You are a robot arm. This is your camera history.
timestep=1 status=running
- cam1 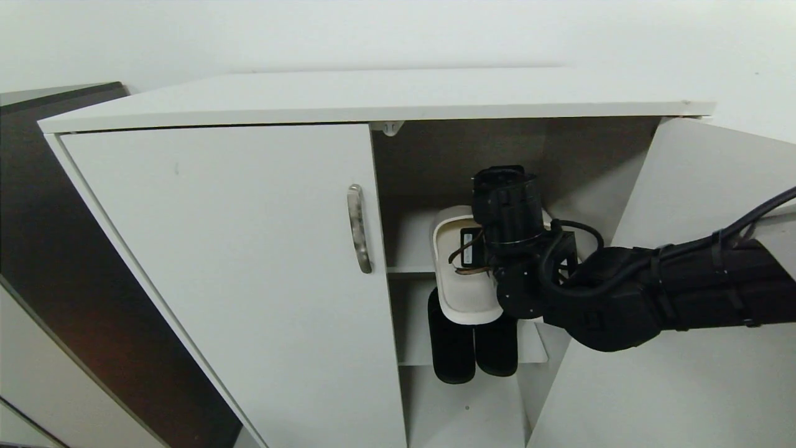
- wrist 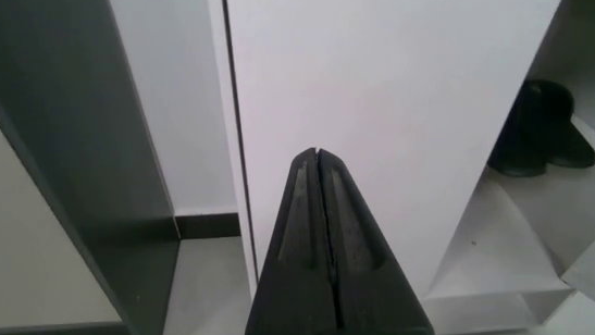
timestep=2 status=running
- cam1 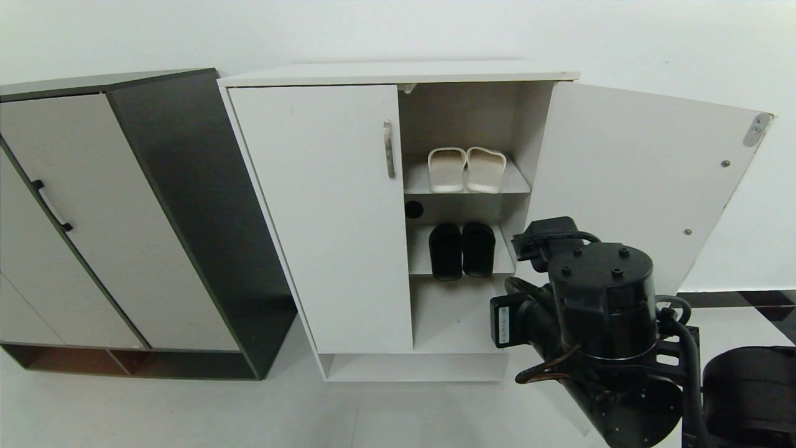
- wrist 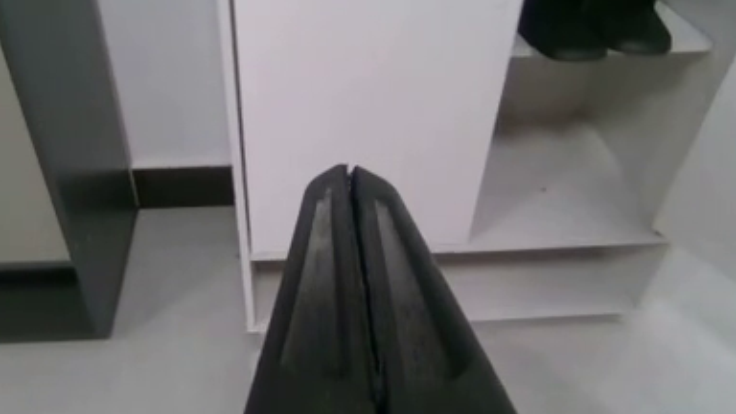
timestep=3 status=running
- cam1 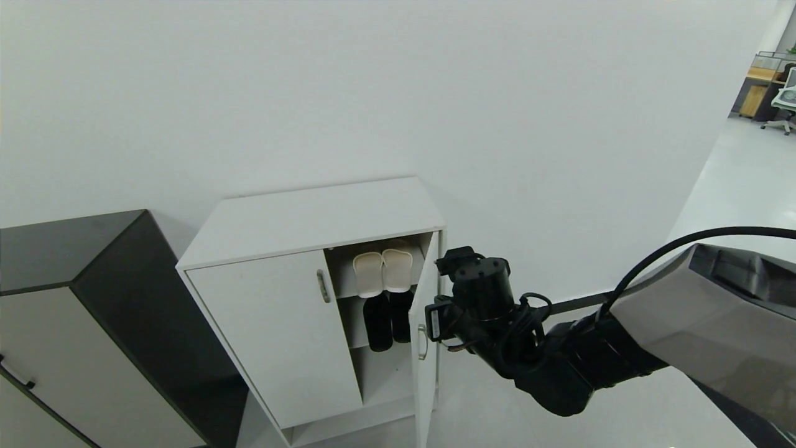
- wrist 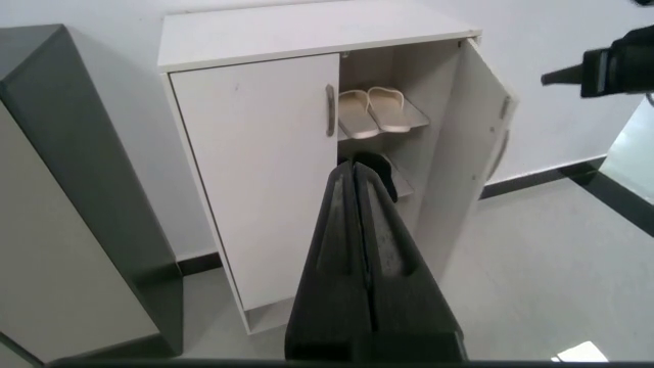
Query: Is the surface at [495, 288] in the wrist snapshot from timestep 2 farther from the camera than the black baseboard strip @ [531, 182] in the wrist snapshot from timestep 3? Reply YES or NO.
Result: NO
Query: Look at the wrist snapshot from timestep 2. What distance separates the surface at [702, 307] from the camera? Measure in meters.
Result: 0.856
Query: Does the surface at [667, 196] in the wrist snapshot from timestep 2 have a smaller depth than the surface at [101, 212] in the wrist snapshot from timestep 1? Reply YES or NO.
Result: NO
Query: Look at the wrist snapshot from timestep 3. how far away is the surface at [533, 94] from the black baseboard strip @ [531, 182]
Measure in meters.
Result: 0.430
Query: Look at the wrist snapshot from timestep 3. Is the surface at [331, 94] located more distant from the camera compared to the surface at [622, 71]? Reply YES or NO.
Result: YES
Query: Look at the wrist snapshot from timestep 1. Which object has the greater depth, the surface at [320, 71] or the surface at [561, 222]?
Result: surface at [561, 222]
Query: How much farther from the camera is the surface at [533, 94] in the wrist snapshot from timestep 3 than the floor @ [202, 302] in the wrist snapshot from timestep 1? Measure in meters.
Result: 0.428
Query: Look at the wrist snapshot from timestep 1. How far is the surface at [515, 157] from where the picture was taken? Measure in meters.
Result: 0.426
